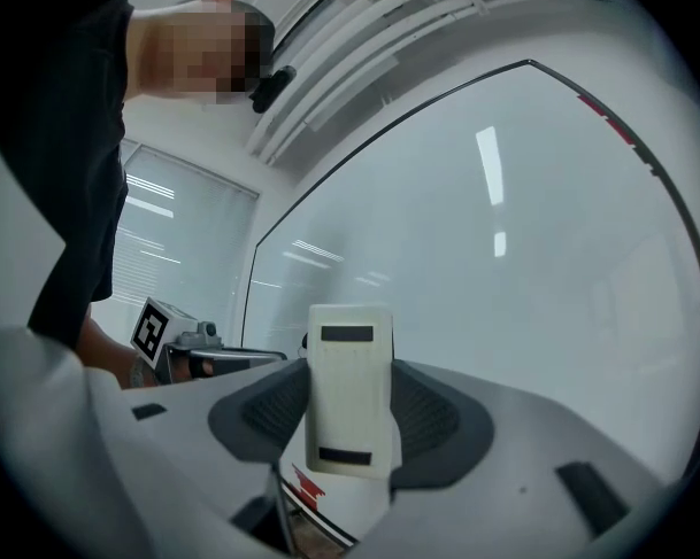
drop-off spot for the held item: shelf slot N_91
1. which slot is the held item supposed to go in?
shelf slot N_91
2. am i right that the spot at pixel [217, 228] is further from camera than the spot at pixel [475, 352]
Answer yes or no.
yes
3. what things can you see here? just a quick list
person, board, gripper, pale held object, marker cube, window blinds, ceiling pipes
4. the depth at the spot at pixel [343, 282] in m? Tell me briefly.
Around 0.328 metres.
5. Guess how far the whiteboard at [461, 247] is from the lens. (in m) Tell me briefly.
Estimated at 0.194 metres.
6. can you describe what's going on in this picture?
a gripper is holding a pale, rectangular object with two dark strips on it, in front of a big glossy board with a dark frame. a person in dark clothes with a blurred-out face stands on the left, near a window with blinds. a cube with a black and white marker is also on the left, and there are pipes up by the ceiling.
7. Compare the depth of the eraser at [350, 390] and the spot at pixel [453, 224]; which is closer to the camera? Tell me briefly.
the eraser at [350, 390]
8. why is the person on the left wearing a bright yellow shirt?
it's not yellow, their clothing is dark
